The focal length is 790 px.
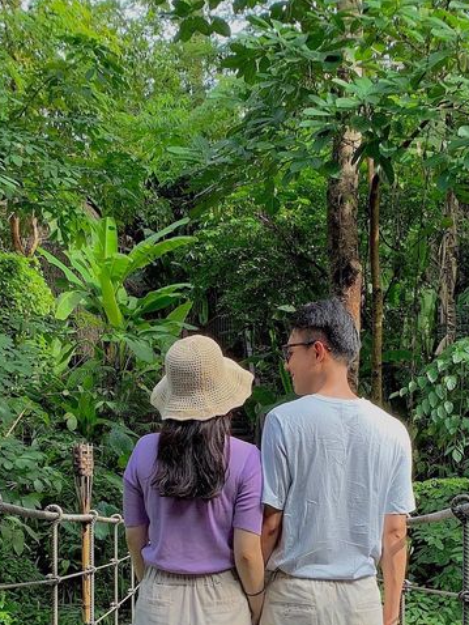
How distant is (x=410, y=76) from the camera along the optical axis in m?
3.27

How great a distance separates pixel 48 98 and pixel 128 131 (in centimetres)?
321

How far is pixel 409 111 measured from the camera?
3.23 m

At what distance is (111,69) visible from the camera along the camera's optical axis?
5.11 m

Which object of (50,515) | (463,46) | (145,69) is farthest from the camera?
(145,69)

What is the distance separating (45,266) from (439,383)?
6.01 m

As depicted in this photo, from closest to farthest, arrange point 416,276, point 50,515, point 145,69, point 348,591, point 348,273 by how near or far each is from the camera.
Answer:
point 348,591 < point 50,515 < point 348,273 < point 416,276 < point 145,69

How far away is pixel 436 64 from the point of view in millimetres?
3233

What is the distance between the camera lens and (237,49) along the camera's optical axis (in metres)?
3.67

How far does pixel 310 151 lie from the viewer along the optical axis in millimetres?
3547

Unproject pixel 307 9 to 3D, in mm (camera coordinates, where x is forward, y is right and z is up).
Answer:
(4128, 367, 1491)

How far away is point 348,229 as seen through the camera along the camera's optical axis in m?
3.98

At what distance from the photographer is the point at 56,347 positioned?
19.1ft

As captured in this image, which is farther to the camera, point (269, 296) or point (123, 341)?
point (269, 296)

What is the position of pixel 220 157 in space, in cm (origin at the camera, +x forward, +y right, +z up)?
(408, -7, 77)

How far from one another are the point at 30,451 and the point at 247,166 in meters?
1.91

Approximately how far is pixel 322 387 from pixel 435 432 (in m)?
3.84

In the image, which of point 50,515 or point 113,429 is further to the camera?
point 113,429

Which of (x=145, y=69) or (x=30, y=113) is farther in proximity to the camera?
(x=145, y=69)

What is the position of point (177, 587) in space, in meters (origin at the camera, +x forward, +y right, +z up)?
(1.72, -0.13, -0.62)

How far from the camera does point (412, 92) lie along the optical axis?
10.7 feet

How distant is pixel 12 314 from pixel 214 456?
4734 mm

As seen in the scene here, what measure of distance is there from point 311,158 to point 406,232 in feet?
12.8
